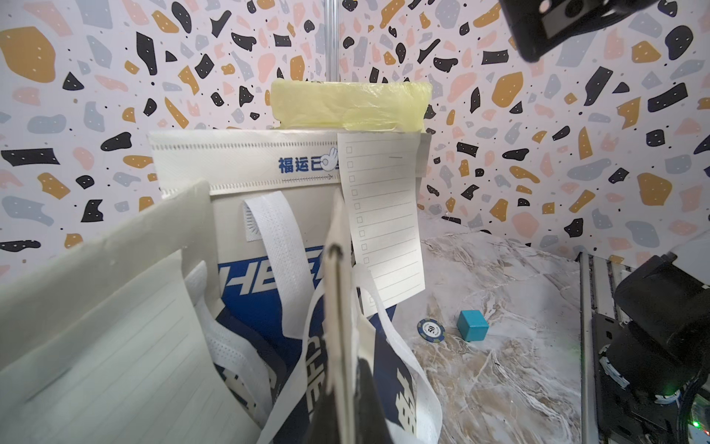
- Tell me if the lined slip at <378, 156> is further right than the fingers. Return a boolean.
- True
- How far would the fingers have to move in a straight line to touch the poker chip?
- About 31.5cm.
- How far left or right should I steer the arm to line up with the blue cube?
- 17.0cm right.
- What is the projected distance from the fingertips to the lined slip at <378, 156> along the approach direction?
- About 13.3cm.
